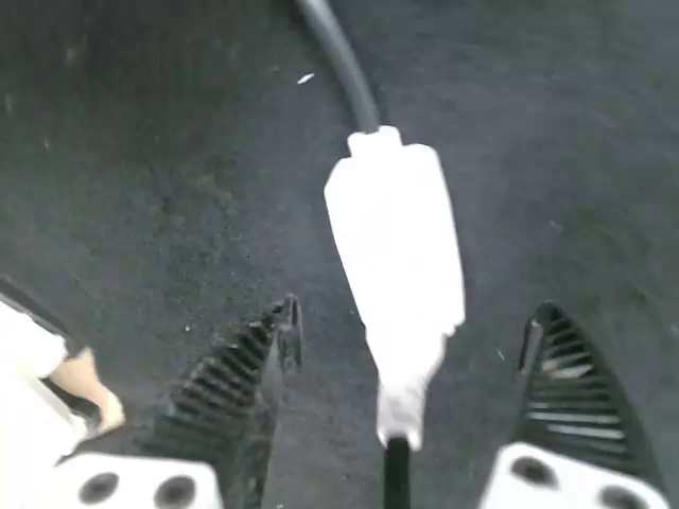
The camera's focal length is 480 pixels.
Which is farther away in this picture, point (158, 98) or point (532, 22)?
point (158, 98)

Need the camera-distance difference: point (119, 232) minus point (170, 35). A rough figure will do.
approx. 4 centimetres

Where along the depth axis is point (195, 208), counting from the camera? A rough figure will do.
approx. 15 centimetres

Depth reading at point (327, 308)? A rough figure will do.
approx. 17 centimetres

